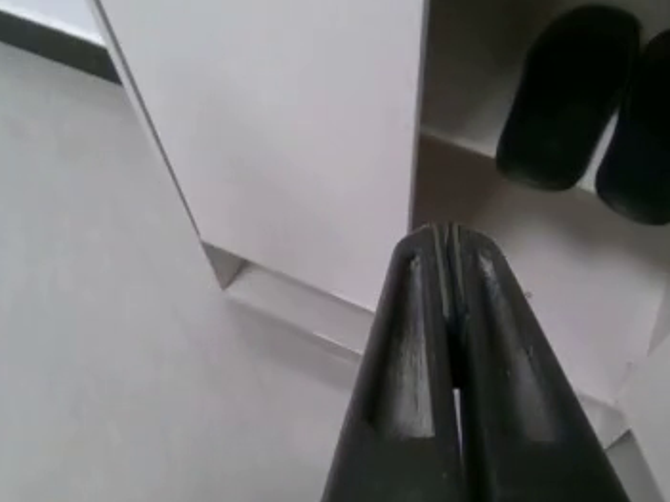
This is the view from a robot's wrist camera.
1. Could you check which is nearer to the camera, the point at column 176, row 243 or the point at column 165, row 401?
The point at column 165, row 401
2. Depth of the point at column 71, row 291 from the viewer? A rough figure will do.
111 cm
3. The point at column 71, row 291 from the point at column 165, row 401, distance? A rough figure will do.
29 cm
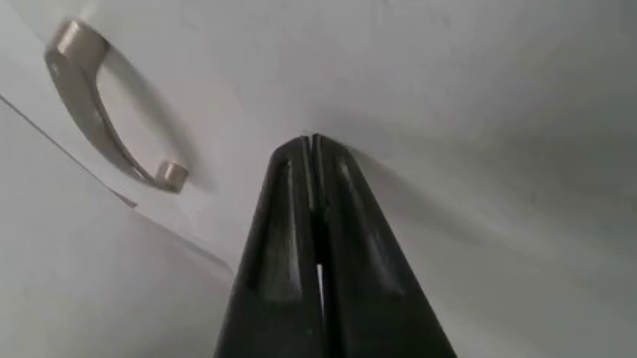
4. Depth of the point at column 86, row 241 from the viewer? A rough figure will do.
97 cm
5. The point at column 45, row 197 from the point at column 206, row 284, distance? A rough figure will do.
42 cm
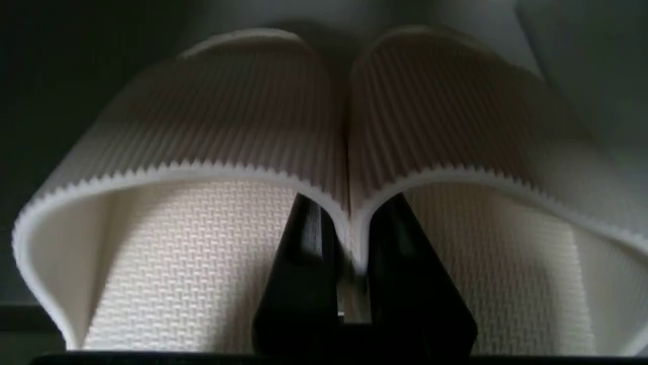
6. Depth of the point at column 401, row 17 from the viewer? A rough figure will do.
27 cm
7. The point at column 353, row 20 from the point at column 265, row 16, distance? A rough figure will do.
7 cm
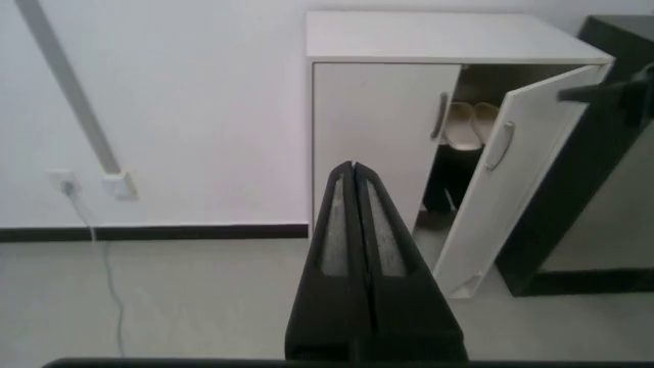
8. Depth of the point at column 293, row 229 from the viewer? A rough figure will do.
131 cm
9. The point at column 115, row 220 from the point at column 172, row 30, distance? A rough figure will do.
78 cm
